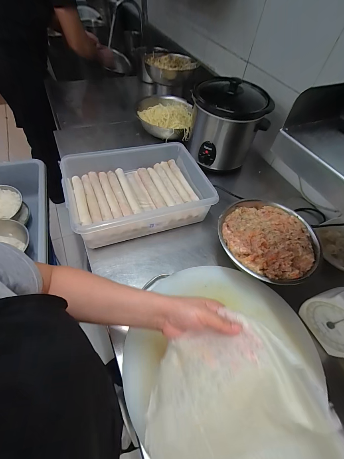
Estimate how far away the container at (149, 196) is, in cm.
61.6
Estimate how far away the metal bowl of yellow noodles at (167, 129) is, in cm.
86.4
